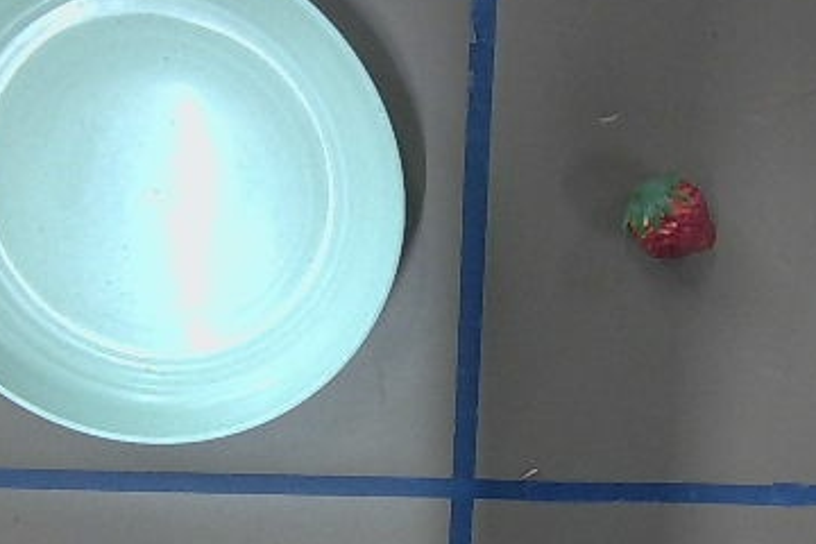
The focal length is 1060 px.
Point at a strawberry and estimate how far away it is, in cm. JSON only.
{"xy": [669, 221], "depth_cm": 40.6}
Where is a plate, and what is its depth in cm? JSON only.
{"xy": [141, 202], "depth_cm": 42.1}
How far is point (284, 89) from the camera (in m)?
0.404
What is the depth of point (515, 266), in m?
0.437
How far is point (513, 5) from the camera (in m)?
0.404
